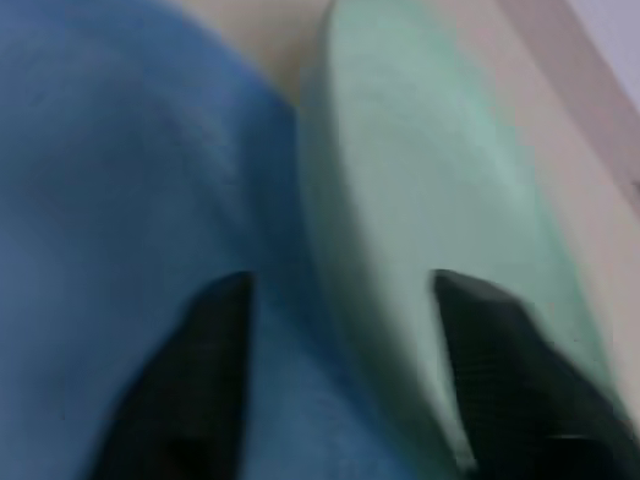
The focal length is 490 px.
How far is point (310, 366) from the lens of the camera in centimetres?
12.6

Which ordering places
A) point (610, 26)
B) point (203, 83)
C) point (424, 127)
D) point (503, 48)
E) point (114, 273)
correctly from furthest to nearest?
1. point (610, 26)
2. point (503, 48)
3. point (424, 127)
4. point (203, 83)
5. point (114, 273)

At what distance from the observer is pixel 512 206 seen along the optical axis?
0.245 meters

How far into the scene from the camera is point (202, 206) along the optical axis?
0.127 m

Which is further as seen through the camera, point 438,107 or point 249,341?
point 438,107

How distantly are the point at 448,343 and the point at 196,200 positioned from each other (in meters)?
0.074

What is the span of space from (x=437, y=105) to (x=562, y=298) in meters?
0.106

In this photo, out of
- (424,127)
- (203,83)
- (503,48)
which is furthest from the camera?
(503,48)

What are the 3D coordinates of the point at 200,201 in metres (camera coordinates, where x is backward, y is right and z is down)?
(-0.128, -0.032, -0.010)

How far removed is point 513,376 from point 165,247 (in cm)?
8.2

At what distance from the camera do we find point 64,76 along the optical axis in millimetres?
114

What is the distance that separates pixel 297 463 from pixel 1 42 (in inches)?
4.74

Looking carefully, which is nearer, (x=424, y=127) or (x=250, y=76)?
(x=250, y=76)

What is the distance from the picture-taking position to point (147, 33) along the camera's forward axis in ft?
0.420

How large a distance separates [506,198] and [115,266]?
0.196 metres

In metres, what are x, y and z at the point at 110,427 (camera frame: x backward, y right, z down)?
(-0.064, -0.029, 0.026)

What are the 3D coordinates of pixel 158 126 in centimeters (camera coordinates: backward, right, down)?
(-12.6, -4.3, -3.0)

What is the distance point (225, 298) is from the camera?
8.6 centimetres

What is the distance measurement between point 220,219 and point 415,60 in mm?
132

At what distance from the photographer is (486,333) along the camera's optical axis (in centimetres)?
7.9

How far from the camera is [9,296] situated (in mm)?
92

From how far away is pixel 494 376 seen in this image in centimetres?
7.6

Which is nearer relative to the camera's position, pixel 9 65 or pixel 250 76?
pixel 9 65
